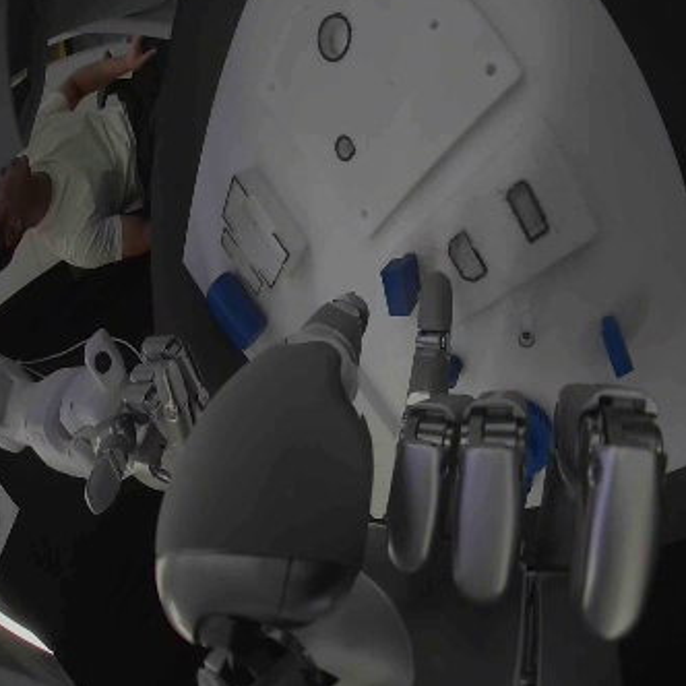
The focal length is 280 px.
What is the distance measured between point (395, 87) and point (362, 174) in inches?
1.69

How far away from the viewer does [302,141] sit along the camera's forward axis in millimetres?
160

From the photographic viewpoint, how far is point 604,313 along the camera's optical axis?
0.107 meters

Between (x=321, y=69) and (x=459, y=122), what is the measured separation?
3.20 inches

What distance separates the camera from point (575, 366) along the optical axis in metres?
0.128

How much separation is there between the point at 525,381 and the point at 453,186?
10.5 centimetres

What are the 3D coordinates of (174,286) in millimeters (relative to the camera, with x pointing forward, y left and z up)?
(381, 254, 71)

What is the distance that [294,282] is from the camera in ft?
0.754

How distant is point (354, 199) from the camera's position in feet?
0.521

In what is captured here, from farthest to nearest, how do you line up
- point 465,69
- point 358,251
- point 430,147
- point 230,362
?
1. point 230,362
2. point 358,251
3. point 430,147
4. point 465,69

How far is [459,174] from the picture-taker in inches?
4.99

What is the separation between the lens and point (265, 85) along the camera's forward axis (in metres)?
0.155

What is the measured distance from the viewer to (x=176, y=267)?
0.351 meters

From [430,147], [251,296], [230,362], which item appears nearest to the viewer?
[430,147]

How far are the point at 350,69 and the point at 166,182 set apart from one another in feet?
0.881

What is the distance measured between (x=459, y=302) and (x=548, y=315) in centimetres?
5.2

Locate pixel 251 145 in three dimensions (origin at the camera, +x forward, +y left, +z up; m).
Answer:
(0.191, 0.072, 0.120)

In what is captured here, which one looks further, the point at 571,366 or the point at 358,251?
the point at 358,251

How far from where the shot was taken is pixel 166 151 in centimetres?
25.9

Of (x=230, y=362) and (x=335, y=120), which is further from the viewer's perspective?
(x=230, y=362)

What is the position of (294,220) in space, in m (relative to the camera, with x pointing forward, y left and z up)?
(0.200, 0.037, 0.073)

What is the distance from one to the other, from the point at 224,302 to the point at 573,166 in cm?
27.0

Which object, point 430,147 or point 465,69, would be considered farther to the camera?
point 430,147
